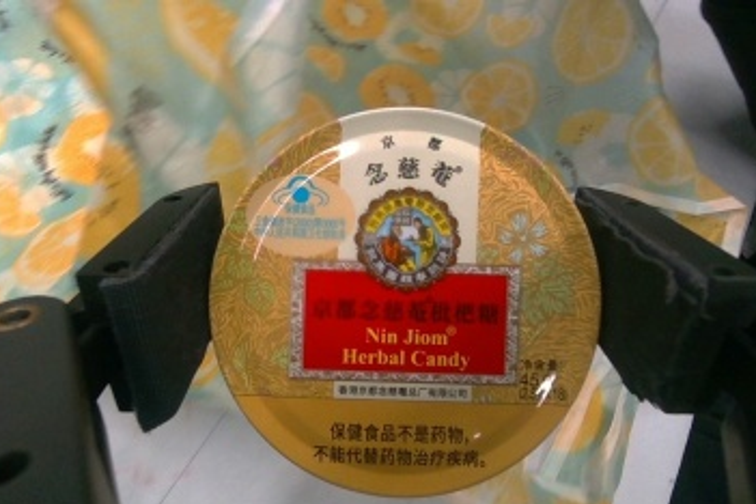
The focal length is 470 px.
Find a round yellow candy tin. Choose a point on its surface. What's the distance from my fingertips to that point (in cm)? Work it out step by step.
Where the fingertips would meet: pixel (384, 238), depth ≈ 10.8 cm
Round yellow candy tin: pixel (406, 274), depth ≈ 7.5 cm
Forward = object depth - fingertip depth = 7.5 - 10.8 = -3.3 cm
Right of the fingertips ≈ 0.2 cm
Down from the fingertips ≈ 0.7 cm
Distance = √(forward² + right² + down²) = √((-3.3)² + 0.2² + 0.7²) = 3.4 cm
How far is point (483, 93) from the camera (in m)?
0.303
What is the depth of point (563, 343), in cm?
7.5
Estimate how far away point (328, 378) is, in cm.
7.5
